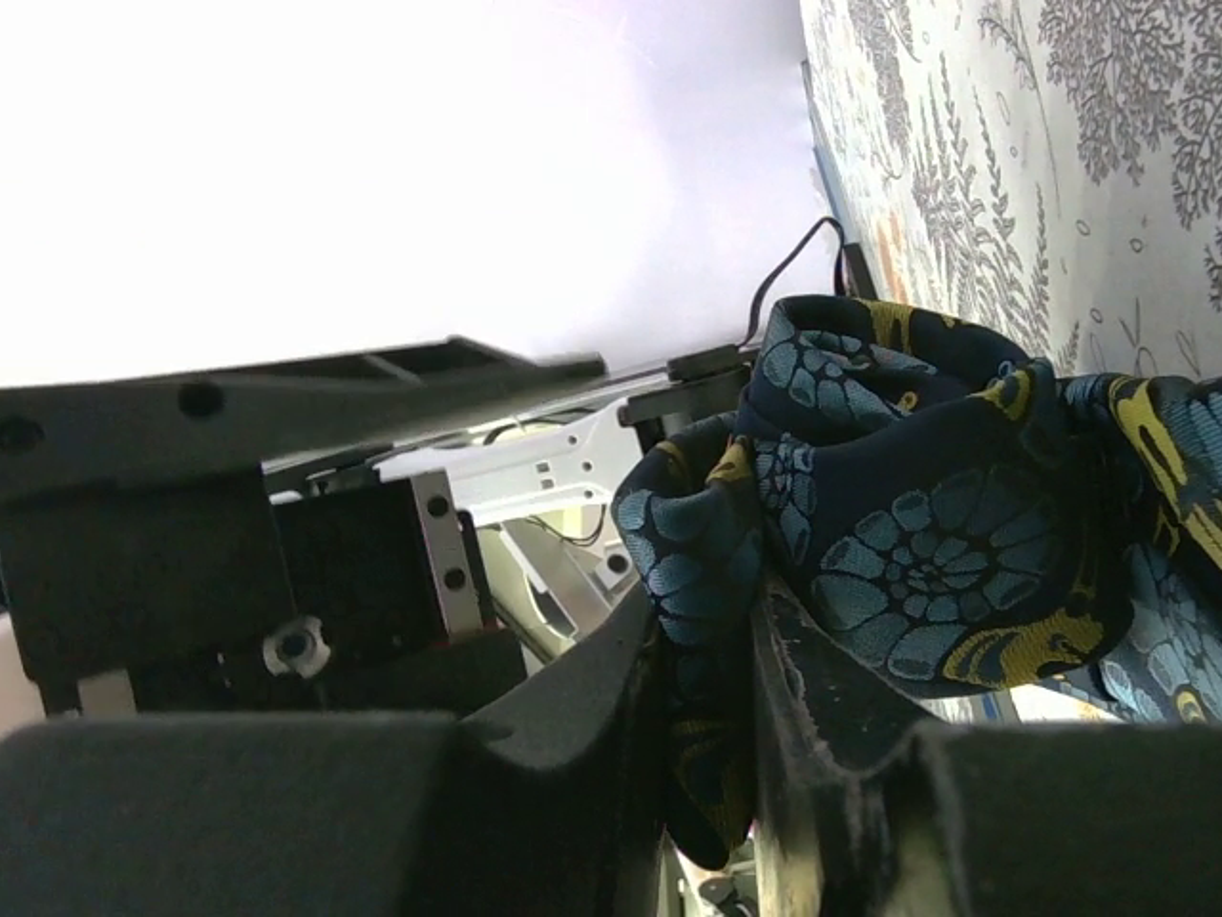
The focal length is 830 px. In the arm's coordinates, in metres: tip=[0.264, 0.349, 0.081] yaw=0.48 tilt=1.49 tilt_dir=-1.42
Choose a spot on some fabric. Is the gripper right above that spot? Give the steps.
Fabric: at (1219, 543)
Going straight down, the gripper lands at: (713, 569)
Gap right in the picture ≈ -0.019 m (measured in the arm's xy plane; from this camera angle, the point appears right of the landing spot)
Gap up in the picture ≈ 0.041 m
Picture right, in the arm's axes = (cos(yaw), sin(yaw)) = (cos(0.48), sin(0.48)) = (0.887, 0.462)
Picture up, in the arm's axes = (-sin(yaw), cos(yaw)) = (-0.462, 0.887)
Move = gap right × picture right + gap up × picture up = -0.019 × (0.887, 0.462) + 0.041 × (-0.462, 0.887) = (-0.036, 0.028) m
Target = tip + move = (0.264, 0.349) + (-0.036, 0.028) = (0.228, 0.377) m
Length of the move = √((-0.036)² + 0.028²) = 0.046 m
Lined up (within 0.02 m)? 0.046 ≥ 0.02, so no
